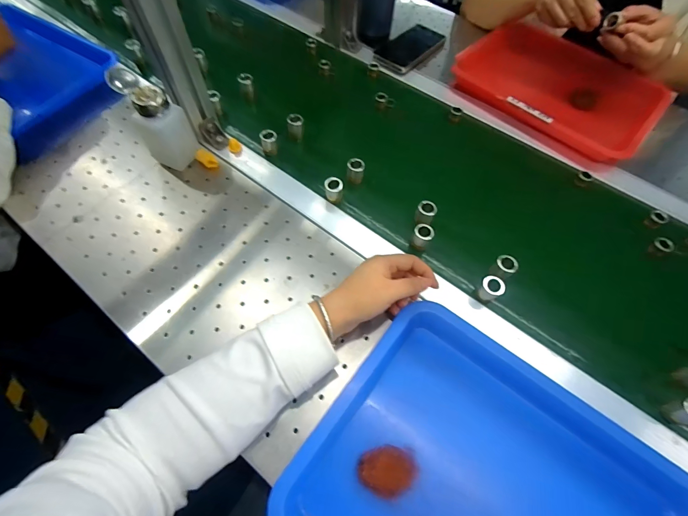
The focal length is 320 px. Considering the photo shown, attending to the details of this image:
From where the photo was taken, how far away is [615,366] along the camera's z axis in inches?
14.79

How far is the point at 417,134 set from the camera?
54.2 cm

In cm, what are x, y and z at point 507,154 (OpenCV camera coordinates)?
(25.5, -16.1, 50.6)

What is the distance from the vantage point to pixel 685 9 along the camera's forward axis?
0.55 metres

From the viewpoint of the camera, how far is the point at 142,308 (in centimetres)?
37.8

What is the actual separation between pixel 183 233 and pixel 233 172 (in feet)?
0.38

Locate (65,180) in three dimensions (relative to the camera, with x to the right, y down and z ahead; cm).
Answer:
(-39.0, -10.9, 45.5)

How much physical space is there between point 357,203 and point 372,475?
0.33 m

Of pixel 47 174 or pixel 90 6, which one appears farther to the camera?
pixel 90 6

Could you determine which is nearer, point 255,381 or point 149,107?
point 255,381

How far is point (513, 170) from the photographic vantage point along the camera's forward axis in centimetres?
49.7

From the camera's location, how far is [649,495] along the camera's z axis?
29.0 cm

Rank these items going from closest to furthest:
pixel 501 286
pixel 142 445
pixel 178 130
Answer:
pixel 142 445 < pixel 501 286 < pixel 178 130

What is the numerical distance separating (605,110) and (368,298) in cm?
54.5

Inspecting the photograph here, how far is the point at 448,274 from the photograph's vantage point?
41.6 centimetres

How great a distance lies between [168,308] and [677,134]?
0.90 m

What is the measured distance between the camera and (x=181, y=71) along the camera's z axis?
1.346 ft

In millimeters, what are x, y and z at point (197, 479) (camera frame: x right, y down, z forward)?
(-125, 188, 277)

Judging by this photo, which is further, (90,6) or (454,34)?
(454,34)

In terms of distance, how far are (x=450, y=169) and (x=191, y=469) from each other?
0.50 meters

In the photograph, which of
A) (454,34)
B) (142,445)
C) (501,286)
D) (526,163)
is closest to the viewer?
(142,445)

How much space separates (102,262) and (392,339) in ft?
1.19

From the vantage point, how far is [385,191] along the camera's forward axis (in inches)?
19.27
